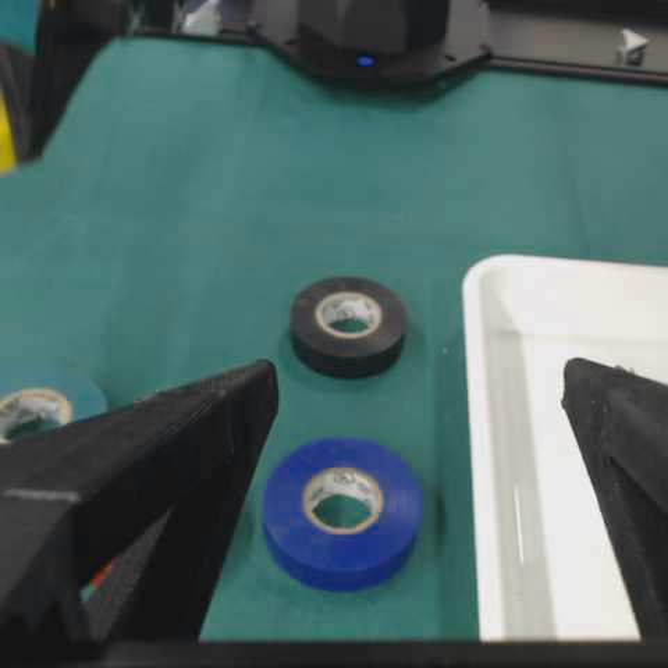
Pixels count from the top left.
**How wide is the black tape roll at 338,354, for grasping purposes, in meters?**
0.063 meters

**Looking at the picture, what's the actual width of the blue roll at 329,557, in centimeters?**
7.1 centimeters

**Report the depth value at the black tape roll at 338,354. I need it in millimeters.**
480 millimeters

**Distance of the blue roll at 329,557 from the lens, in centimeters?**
39.4 centimeters

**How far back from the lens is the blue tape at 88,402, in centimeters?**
43.9 centimeters

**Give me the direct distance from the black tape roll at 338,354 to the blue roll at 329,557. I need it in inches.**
4.9 inches

